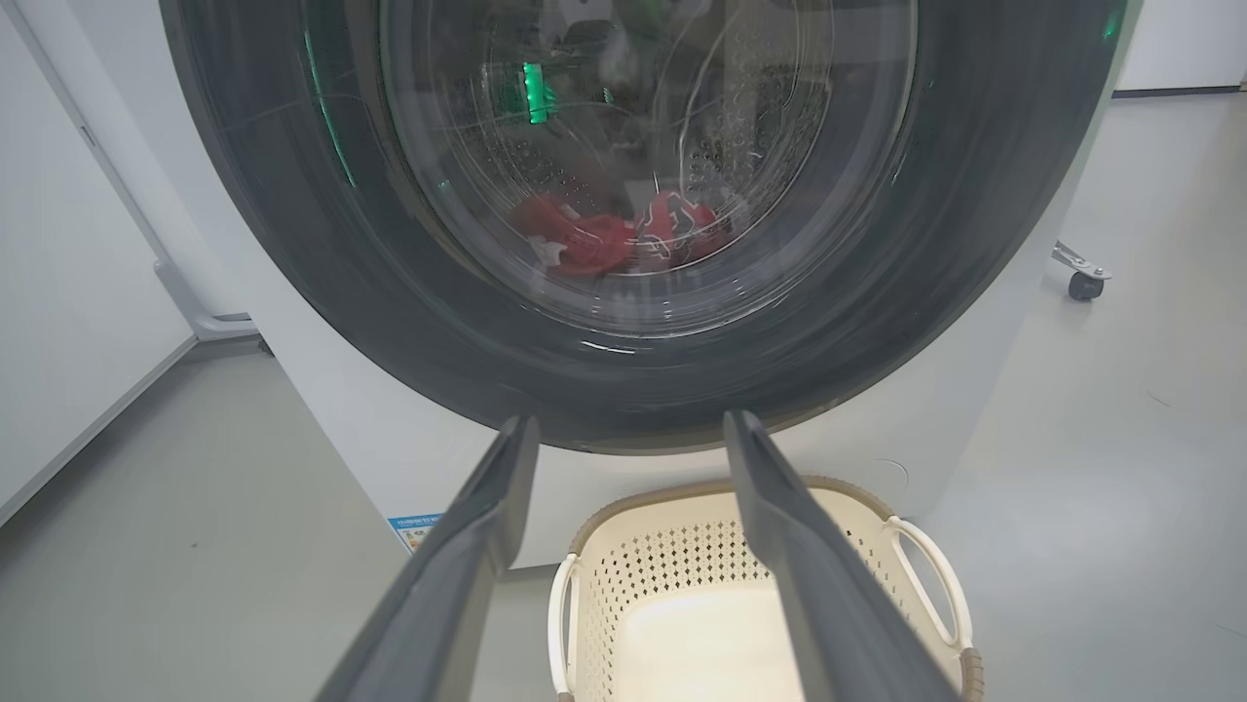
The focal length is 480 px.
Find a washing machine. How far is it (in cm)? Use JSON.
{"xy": [617, 217], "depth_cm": 37.5}
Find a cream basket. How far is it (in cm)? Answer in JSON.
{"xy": [668, 630], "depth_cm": 45.5}
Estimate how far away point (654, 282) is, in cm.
37.9
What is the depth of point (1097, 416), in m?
0.625
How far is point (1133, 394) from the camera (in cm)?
65.5
